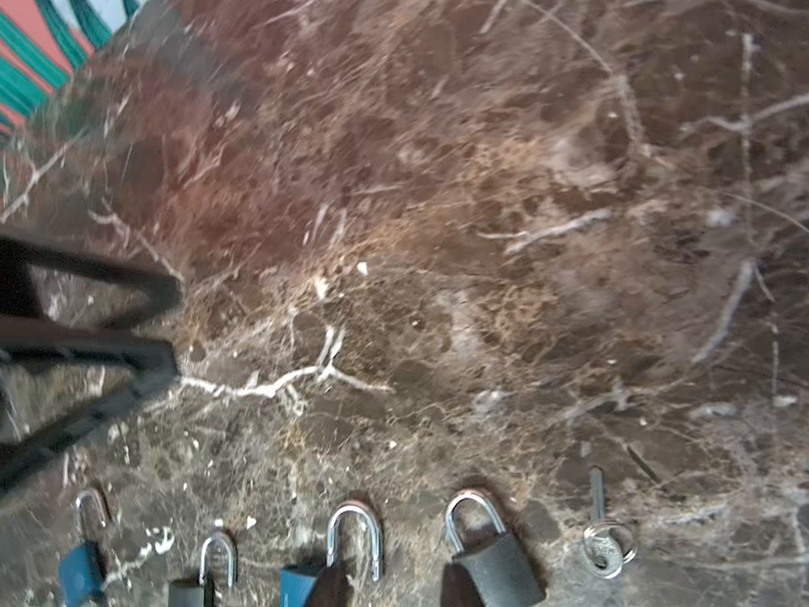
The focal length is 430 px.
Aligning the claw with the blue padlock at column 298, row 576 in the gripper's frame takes 2in left and 5in down.
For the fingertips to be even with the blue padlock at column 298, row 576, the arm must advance 4in.
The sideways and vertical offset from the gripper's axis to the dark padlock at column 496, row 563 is 2in right and 3in down.
